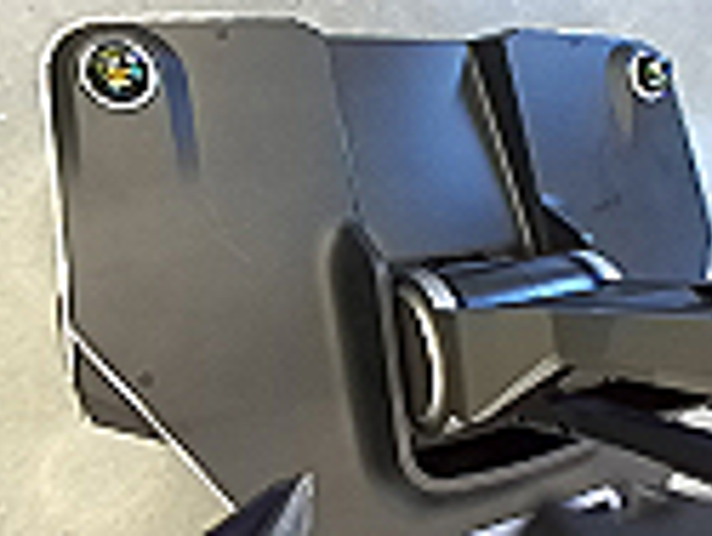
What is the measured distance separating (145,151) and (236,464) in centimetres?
24.6

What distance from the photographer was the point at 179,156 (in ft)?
1.346

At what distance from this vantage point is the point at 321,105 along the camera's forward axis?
45.0cm

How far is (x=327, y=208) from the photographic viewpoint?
43.4 cm

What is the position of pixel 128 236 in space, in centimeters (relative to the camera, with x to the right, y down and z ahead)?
(-16.8, -2.3, 39.2)

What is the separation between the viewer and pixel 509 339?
311 millimetres

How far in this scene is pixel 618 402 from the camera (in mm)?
288

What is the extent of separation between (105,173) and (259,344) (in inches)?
6.73

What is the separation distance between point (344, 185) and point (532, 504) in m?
0.321

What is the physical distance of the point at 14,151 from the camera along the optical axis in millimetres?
650

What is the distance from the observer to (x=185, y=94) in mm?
418

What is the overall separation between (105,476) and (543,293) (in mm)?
597

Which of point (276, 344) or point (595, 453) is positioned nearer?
point (276, 344)

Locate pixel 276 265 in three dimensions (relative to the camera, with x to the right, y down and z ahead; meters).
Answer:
(-0.063, -0.002, 0.415)

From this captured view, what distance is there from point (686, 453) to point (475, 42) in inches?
18.75

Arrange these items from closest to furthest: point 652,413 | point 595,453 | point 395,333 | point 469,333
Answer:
point 652,413
point 469,333
point 395,333
point 595,453

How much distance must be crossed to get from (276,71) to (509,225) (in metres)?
0.269

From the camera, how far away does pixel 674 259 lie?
1.789 ft

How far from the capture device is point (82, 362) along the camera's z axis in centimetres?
38.0

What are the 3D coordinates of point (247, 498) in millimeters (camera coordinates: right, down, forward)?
(-77, 165, 373)

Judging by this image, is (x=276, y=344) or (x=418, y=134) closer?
(x=276, y=344)

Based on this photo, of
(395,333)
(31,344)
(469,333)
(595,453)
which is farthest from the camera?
(31,344)

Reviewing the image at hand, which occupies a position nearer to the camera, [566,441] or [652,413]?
[652,413]
